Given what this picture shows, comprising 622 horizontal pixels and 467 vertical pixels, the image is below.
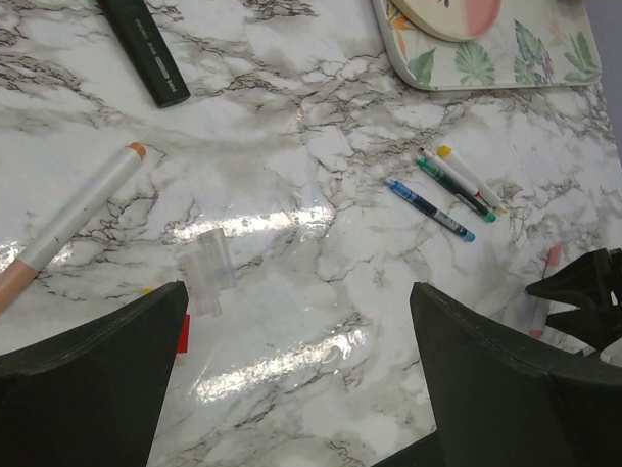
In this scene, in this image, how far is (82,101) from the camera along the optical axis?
0.798 feet

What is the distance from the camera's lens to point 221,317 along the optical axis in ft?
0.866

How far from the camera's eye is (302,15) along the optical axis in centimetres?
34.3

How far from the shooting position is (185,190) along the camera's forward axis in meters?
0.266

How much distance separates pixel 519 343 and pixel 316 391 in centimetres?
22.7

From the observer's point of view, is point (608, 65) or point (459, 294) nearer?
point (459, 294)

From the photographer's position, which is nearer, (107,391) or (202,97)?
(107,391)

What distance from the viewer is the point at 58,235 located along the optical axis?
22.0 cm

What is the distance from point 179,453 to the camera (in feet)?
0.779

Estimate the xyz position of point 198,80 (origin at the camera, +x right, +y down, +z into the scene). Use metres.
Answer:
(-0.079, -0.108, 0.284)

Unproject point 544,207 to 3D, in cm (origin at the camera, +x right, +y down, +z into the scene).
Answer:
(29.1, -3.2, 49.1)

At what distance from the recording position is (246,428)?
0.261 m

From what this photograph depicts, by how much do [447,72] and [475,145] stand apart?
84 millimetres

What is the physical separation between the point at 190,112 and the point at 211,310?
135 mm

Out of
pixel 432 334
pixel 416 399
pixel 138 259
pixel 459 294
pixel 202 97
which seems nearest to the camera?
pixel 432 334

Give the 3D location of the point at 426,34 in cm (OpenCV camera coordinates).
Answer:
(12.1, -20.8, 41.7)

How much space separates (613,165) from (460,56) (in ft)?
1.196

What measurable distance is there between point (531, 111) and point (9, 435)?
590 millimetres

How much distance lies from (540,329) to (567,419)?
456 mm

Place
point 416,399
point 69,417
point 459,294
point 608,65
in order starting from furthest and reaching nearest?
point 608,65 > point 459,294 > point 416,399 > point 69,417

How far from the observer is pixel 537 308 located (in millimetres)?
449

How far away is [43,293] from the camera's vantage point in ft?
0.712

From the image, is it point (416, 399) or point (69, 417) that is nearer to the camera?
point (69, 417)
